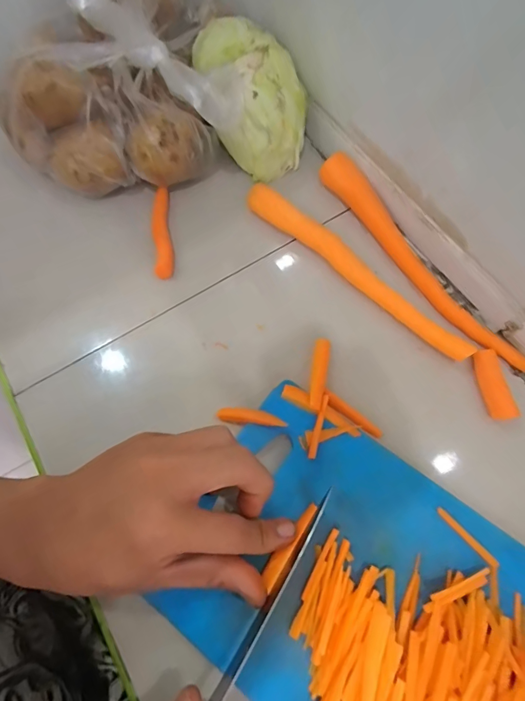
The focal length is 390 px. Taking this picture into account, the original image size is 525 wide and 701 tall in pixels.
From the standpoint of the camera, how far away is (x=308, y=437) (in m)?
0.239

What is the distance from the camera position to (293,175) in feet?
1.086

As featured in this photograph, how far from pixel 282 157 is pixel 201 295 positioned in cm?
13.0

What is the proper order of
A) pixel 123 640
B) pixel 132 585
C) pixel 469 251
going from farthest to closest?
pixel 469 251, pixel 123 640, pixel 132 585

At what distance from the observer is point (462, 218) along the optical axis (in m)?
0.254

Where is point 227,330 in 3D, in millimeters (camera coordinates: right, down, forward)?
(-25, -14, 279)

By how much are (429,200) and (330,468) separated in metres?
0.190

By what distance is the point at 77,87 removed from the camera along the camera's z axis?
265 millimetres

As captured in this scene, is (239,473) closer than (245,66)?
Yes

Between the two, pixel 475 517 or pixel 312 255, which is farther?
pixel 312 255

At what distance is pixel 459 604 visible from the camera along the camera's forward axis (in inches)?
8.06

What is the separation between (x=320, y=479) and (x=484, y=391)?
0.403 feet

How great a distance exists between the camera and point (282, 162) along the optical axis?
0.316 m

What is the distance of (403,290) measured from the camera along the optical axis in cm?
29.1

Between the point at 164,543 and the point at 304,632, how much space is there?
0.094 m

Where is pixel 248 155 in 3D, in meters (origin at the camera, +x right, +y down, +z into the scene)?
(-0.011, -0.154, 0.307)

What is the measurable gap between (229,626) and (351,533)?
0.083m

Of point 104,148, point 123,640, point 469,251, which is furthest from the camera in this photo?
point 104,148

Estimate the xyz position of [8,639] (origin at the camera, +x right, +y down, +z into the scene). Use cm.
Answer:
(-15.9, 18.1, 24.2)

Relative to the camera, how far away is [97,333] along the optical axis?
281 millimetres

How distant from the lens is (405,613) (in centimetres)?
20.4

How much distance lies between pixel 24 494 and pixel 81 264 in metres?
0.173

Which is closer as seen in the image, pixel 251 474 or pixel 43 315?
pixel 251 474
